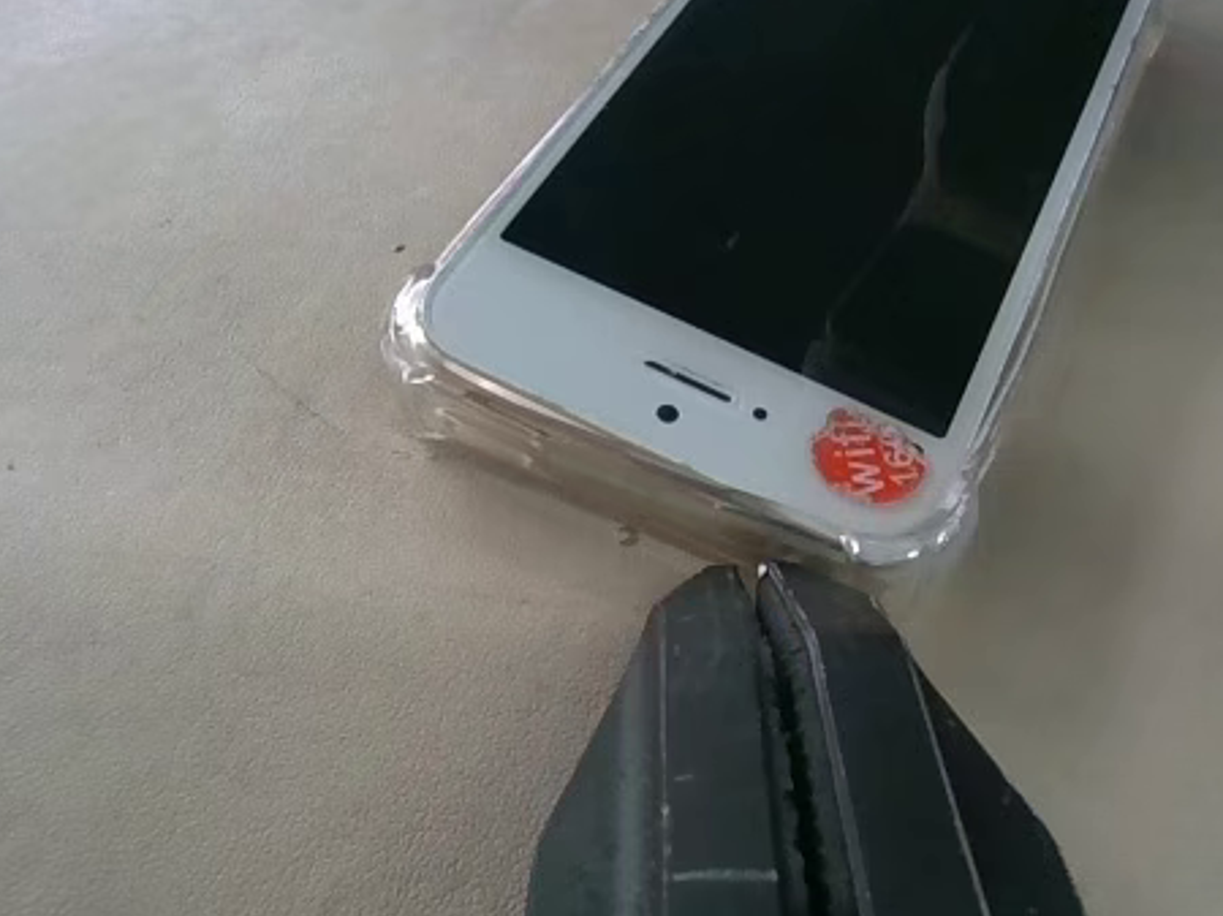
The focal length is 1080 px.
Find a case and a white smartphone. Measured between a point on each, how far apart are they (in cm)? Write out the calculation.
Case: pixel (463, 411), depth ≈ 11.1 cm
White smartphone: pixel (770, 262), depth ≈ 11.7 cm
Gap across the image ≈ 3.7 cm
Depth gap = 11.7 - 11.1 = 0.6 cm
Distance = sqrt(gap across the image^2 + depth gap^2) = sqrt(3.7^2 + 0.6^2) = 3.7 cm
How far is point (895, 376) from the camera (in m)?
0.110
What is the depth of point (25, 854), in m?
0.086
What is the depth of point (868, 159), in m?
0.126
